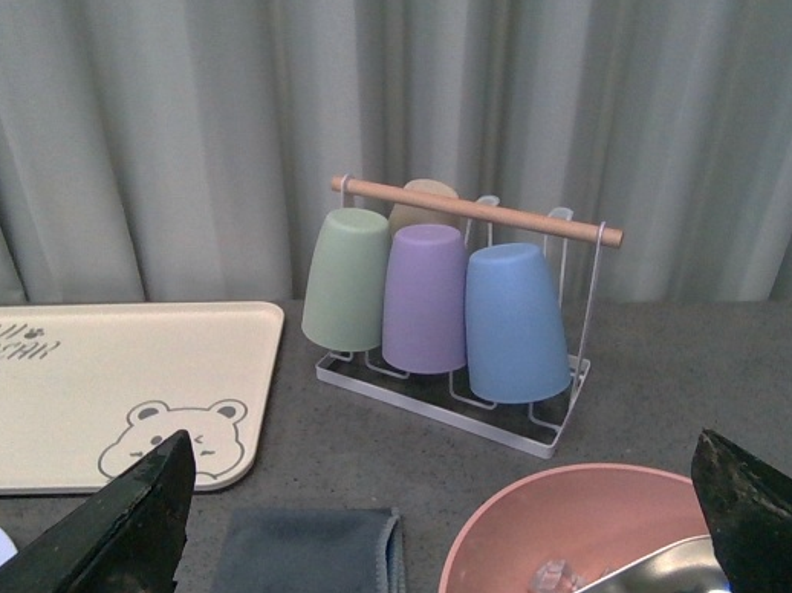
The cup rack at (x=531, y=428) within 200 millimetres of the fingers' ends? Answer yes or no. no
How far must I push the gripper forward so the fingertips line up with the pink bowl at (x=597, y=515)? 166 millimetres
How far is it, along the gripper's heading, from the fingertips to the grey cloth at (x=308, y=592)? 161 millimetres
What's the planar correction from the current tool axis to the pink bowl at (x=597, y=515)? 115 millimetres right / 206 millimetres down
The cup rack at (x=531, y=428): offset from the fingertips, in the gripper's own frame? 115 millimetres right / 268 millimetres down / 312 millimetres forward
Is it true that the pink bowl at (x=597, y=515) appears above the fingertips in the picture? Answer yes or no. no
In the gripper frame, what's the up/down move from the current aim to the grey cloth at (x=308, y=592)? 269 millimetres down
